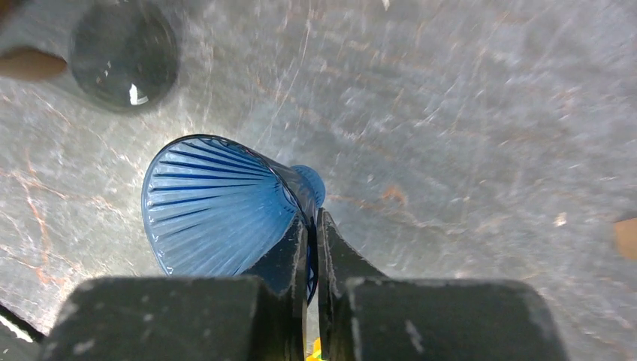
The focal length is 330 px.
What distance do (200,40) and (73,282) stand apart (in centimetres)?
21.7

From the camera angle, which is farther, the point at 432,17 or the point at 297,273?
the point at 432,17

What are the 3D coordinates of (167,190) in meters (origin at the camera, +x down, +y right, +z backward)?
(0.004, -0.073, -0.158)

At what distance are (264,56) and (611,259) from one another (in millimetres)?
298

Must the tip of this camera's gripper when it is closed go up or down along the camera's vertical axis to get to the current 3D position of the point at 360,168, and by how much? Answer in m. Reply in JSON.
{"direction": "up", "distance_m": 0.027}

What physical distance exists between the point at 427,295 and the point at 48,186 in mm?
313

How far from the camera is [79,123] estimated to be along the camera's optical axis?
24.7 centimetres

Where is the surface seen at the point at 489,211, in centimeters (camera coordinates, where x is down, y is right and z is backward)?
(2.2, 12.8, -24.1)

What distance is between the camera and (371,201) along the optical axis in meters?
0.243

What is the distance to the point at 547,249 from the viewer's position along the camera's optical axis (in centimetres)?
24.2

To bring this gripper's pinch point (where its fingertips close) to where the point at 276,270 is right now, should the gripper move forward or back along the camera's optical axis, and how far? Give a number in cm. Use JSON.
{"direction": "back", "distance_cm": 6.8}

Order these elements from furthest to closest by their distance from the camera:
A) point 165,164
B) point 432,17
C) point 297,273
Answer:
point 432,17, point 165,164, point 297,273

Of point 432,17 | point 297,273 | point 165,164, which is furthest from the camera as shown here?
point 432,17

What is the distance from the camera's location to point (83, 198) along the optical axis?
253mm

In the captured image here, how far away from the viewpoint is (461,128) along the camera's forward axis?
0.774ft

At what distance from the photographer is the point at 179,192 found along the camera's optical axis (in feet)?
0.532

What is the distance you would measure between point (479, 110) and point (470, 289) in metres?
0.234

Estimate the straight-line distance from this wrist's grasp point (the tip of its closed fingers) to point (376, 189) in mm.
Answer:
104

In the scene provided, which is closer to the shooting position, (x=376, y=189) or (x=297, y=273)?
(x=297, y=273)

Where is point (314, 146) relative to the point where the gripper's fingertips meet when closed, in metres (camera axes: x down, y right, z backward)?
(-0.043, 0.000, -0.092)

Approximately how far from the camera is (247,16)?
0.769ft

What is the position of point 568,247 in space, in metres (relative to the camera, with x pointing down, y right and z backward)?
(0.049, 0.188, -0.241)

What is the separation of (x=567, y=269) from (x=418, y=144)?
0.484 ft

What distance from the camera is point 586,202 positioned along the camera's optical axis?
237mm

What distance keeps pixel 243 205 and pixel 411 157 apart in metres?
0.128

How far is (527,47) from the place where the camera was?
229 millimetres

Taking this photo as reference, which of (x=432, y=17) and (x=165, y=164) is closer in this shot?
(x=165, y=164)
